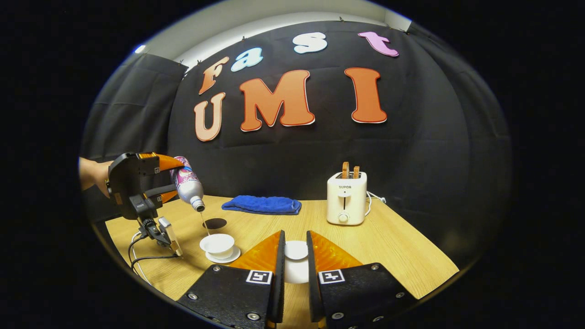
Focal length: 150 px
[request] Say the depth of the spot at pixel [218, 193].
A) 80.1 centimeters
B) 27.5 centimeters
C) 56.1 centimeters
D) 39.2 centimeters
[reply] A
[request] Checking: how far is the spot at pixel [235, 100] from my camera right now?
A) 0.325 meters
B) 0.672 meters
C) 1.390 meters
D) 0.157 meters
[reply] B
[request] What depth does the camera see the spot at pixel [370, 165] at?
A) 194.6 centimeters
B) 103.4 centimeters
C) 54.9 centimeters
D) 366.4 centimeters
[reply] C
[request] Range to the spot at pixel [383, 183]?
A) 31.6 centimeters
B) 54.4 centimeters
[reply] B
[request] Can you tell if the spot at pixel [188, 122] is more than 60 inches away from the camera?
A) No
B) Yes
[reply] A
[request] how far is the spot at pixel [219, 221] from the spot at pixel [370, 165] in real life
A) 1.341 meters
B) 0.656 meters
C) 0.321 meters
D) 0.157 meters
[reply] B
